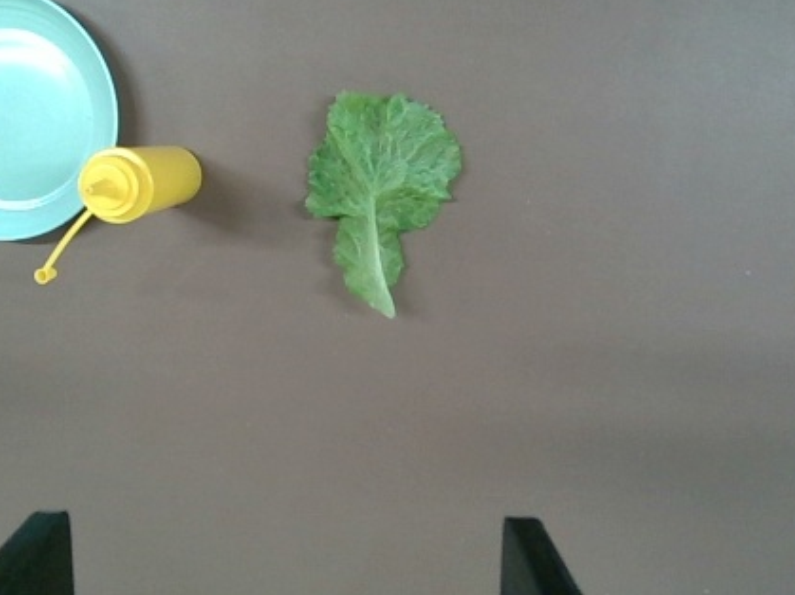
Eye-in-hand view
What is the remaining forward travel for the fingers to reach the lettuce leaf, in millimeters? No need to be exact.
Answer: 417 mm
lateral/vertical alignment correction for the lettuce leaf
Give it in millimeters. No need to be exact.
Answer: 45 mm right, then 80 mm up
